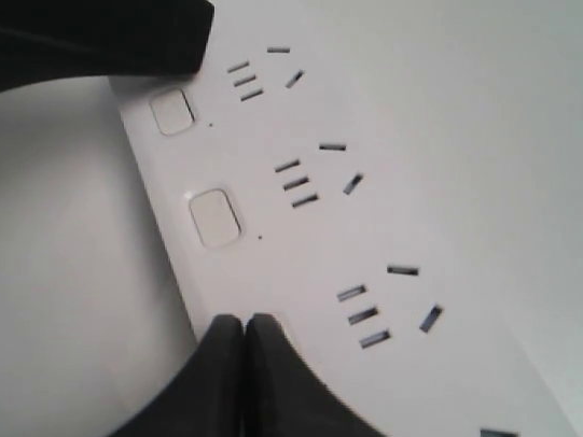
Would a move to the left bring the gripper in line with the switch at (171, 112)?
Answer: Yes
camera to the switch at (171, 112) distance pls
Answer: 0.155 m
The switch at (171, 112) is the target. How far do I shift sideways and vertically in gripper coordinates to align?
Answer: 0.020 m left / 0.053 m up
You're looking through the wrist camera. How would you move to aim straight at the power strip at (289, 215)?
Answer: 0.012 m right / 0.031 m up
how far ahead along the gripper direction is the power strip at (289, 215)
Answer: 0.029 m
